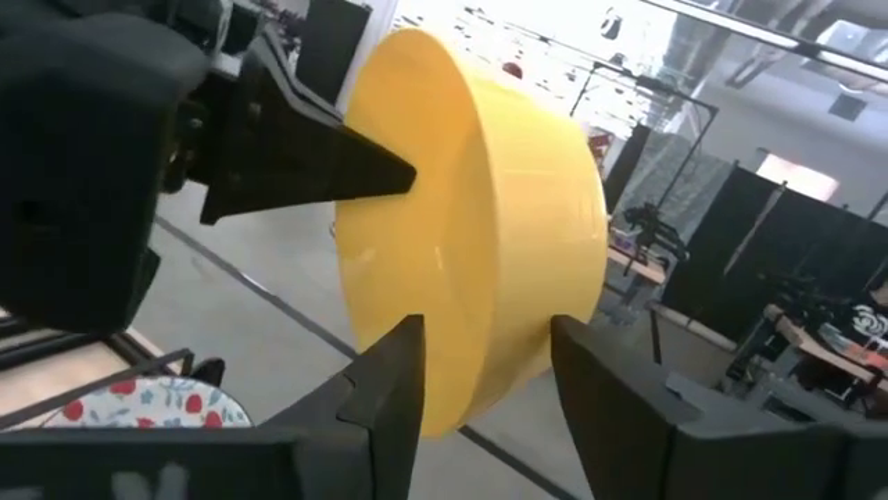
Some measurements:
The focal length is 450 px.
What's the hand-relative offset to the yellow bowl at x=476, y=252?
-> Left 0 mm, up 1 mm, forward 52 mm
